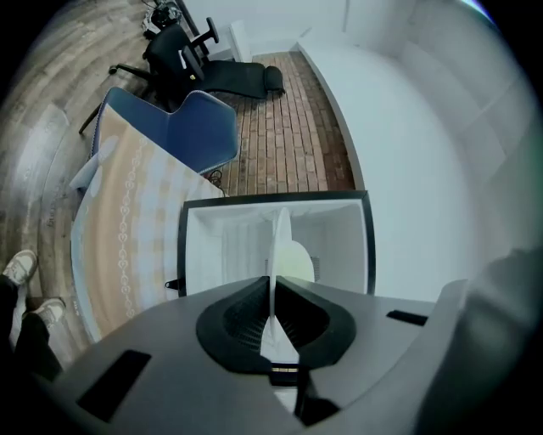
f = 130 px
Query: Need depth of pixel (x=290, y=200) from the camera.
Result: About 265 millimeters.
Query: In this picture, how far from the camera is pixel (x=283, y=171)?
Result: About 720 millimeters.
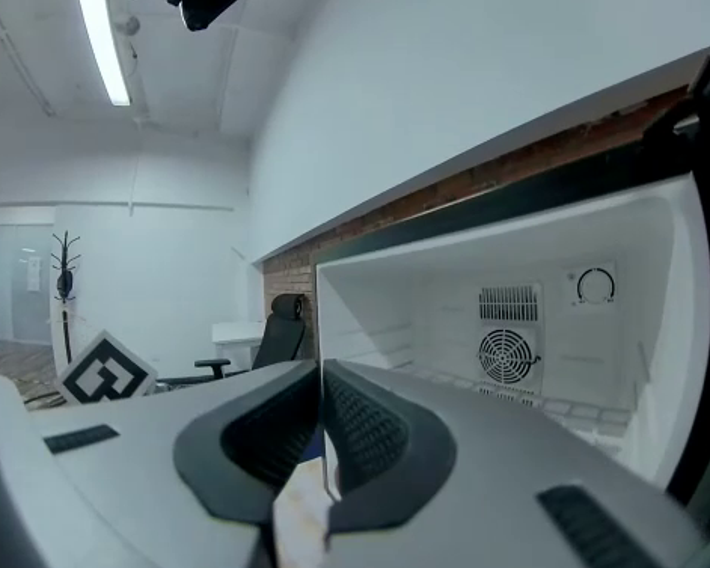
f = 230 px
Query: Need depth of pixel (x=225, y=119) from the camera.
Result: About 1905 millimeters.
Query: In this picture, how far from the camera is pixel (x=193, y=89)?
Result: About 1469 millimeters.
